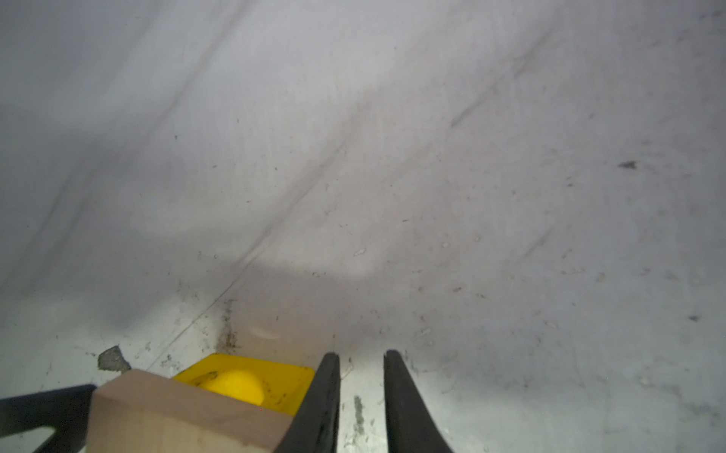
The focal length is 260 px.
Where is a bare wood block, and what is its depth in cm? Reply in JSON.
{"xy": [155, 414], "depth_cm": 8.3}
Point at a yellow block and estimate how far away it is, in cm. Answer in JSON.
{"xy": [268, 384], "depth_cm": 10.6}
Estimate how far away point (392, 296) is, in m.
0.108
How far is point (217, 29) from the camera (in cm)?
13.5
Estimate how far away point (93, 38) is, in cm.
16.4
